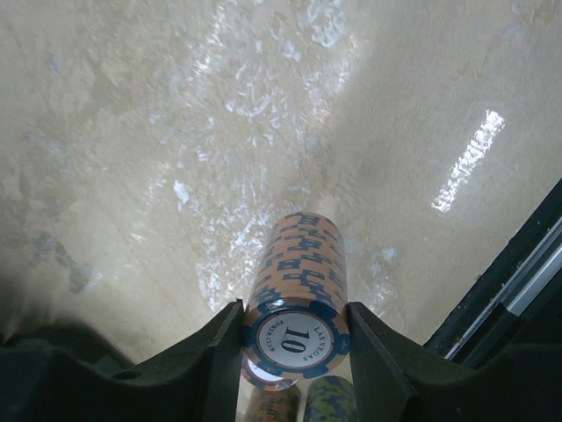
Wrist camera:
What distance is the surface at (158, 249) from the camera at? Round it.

It's 29 cm away.

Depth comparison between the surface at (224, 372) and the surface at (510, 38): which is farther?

The surface at (510, 38) is deeper.

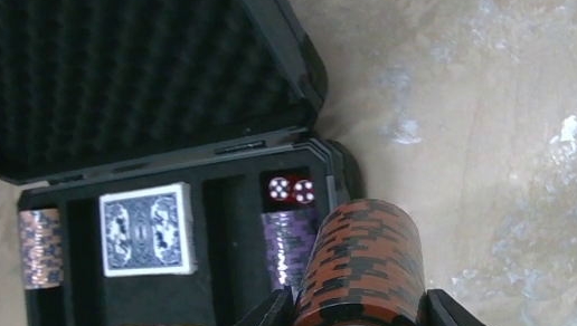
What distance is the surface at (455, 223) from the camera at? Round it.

It's 32 cm away.

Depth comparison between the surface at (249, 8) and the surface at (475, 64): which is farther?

The surface at (475, 64) is deeper.

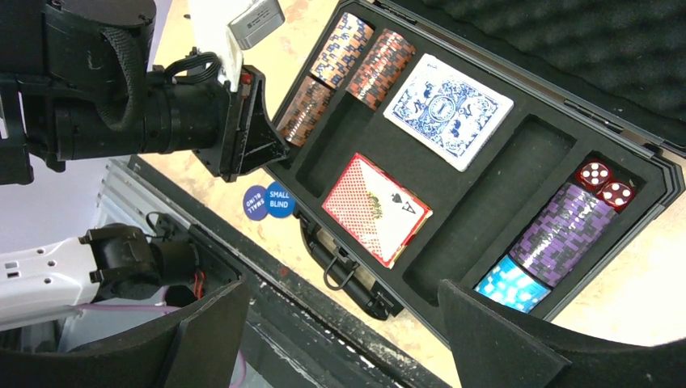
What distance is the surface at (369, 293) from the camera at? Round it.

It's 37 cm away.

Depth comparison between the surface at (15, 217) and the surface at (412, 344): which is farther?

The surface at (15, 217) is deeper.

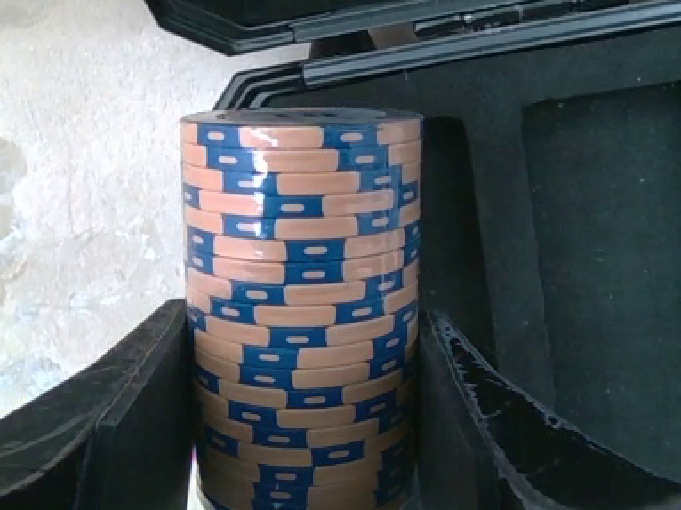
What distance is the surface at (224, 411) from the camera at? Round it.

It's 12 cm away.

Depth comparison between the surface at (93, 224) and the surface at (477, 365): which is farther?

The surface at (93, 224) is deeper.

